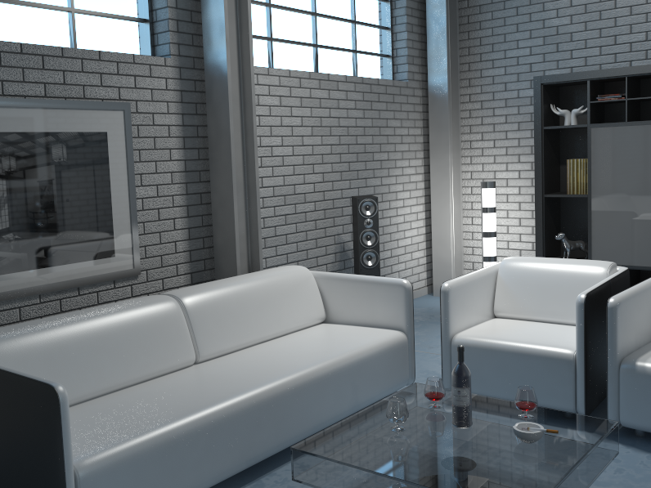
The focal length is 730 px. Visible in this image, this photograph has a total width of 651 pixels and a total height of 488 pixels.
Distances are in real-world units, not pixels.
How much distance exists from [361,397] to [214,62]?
2199 millimetres

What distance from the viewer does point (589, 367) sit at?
141 inches

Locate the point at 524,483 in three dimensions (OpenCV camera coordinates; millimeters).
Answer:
(634, 763, 2364)

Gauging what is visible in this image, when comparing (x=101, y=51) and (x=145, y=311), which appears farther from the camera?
(x=101, y=51)

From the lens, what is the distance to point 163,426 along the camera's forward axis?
8.96 feet

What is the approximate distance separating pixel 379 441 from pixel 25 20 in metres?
2.88

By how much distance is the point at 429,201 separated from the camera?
22.9ft

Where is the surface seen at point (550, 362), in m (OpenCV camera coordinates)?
(1.10, 0.58, 3.62)

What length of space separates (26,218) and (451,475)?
8.10ft

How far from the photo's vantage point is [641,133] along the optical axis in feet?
17.6

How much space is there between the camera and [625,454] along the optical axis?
328cm

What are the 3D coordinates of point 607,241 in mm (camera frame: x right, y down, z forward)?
(2144, -21, 5617)

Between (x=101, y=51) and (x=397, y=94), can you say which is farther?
(x=397, y=94)

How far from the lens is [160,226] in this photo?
4385mm

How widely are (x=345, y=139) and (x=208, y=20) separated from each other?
5.85 feet

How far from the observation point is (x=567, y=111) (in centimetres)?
577

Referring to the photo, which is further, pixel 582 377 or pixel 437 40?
pixel 437 40

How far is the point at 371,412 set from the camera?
120 inches

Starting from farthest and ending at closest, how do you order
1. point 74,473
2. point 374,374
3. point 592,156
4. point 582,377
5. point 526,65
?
point 526,65 → point 592,156 → point 374,374 → point 582,377 → point 74,473

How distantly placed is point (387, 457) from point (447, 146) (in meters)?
4.44

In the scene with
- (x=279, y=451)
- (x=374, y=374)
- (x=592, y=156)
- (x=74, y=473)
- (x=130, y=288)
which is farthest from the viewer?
(x=592, y=156)

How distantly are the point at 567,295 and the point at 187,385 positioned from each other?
7.20 feet

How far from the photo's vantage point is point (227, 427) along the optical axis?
295 centimetres
